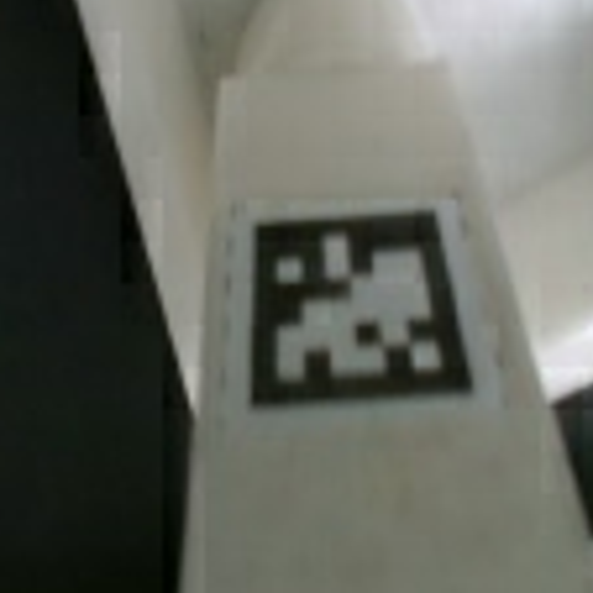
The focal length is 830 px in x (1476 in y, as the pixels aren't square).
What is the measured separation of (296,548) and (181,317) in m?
0.059

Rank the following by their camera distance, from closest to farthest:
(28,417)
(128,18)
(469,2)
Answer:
(128,18) → (469,2) → (28,417)

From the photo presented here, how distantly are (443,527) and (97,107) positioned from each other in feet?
0.307

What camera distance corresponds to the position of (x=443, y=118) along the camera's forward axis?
104 millimetres

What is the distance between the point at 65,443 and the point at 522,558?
11.7 cm

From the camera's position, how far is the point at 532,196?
0.479ft

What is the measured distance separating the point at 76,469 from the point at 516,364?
11.0 centimetres

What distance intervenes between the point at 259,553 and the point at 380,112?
4.8 cm

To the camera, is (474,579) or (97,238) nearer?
(474,579)

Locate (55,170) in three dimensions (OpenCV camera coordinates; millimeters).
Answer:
(-43, -13, 146)

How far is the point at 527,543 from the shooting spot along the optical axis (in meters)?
0.066

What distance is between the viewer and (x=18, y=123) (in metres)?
0.144

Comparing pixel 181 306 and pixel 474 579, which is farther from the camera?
pixel 181 306

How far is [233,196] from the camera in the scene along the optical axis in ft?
0.317

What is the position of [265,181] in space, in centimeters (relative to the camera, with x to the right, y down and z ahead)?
(-0.4, -0.8, 9.8)

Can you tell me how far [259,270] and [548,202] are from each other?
0.073 metres

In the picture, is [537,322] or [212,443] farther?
[537,322]

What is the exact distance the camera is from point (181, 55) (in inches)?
5.24

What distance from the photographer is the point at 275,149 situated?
0.336ft

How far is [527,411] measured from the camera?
0.242 feet

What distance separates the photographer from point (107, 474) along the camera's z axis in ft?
0.542

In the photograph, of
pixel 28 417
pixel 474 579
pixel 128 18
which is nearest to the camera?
pixel 474 579

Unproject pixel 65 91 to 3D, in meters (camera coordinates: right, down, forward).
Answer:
(-0.040, -0.020, 0.142)
